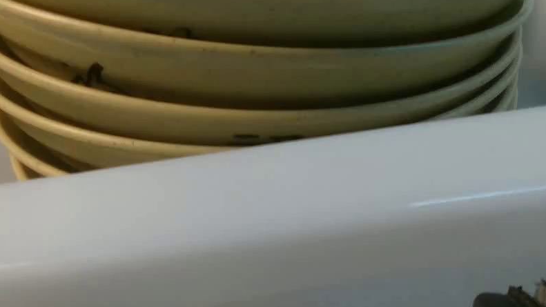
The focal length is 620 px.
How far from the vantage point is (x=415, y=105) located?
183 millimetres

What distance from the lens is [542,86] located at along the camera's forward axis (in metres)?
0.410

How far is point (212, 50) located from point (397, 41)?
53mm

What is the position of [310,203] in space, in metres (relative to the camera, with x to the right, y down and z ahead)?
(0.007, 0.010, 0.122)

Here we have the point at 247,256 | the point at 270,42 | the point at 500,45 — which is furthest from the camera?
the point at 500,45

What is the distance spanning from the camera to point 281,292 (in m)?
0.126

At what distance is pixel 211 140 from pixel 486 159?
81mm

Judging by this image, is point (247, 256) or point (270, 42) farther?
point (270, 42)

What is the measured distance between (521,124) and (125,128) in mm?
107

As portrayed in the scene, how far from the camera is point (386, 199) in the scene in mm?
121

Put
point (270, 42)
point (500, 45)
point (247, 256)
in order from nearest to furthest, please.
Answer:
point (247, 256), point (270, 42), point (500, 45)

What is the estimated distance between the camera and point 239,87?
0.169m

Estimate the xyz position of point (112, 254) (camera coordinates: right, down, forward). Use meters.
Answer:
(-0.031, 0.019, 0.120)

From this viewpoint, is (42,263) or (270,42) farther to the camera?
(270,42)

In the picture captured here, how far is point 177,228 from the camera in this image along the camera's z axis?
122 mm

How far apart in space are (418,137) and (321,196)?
0.026m

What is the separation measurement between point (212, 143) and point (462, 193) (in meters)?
0.082

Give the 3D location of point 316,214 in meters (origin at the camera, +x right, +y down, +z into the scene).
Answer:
(0.008, 0.012, 0.120)

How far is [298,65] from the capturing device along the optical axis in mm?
166

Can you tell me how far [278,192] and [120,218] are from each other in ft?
0.105

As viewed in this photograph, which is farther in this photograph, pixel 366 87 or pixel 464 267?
pixel 366 87

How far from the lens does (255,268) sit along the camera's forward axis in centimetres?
12.1

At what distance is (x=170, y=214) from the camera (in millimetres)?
124
